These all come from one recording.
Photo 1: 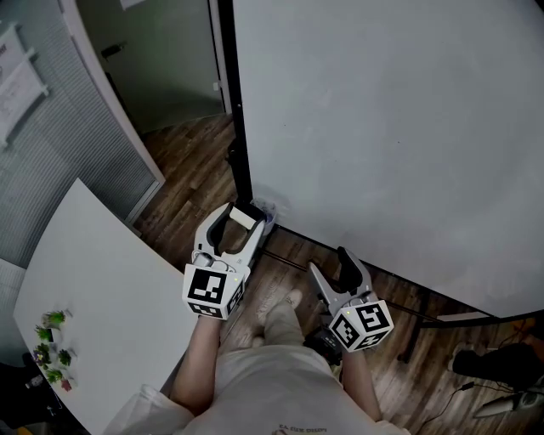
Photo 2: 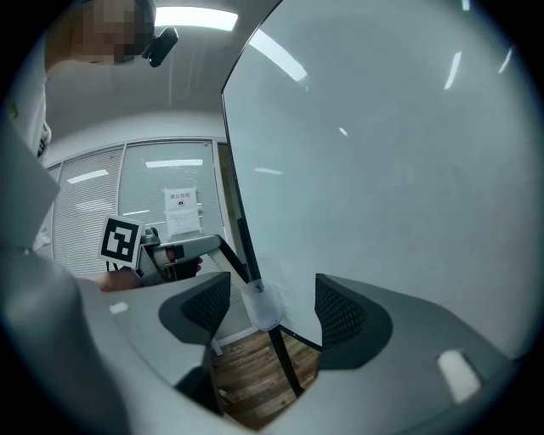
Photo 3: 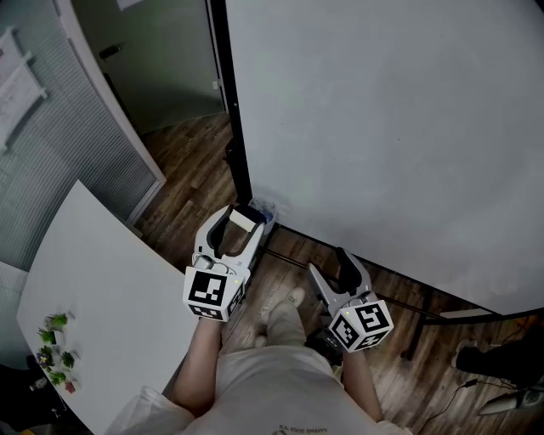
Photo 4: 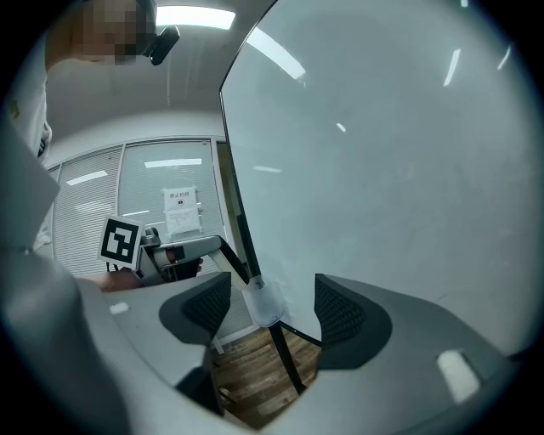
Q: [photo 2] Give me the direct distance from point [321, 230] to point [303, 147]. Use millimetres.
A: Approx. 118 millimeters
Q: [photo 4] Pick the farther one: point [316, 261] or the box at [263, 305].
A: The box at [263, 305]
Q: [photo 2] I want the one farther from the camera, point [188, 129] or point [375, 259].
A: Point [188, 129]
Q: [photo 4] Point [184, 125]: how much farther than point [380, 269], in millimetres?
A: Approx. 1135 millimeters
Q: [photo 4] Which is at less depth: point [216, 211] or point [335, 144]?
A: Point [335, 144]
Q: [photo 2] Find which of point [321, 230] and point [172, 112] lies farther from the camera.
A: Point [172, 112]
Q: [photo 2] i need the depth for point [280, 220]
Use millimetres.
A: Approx. 233 millimeters
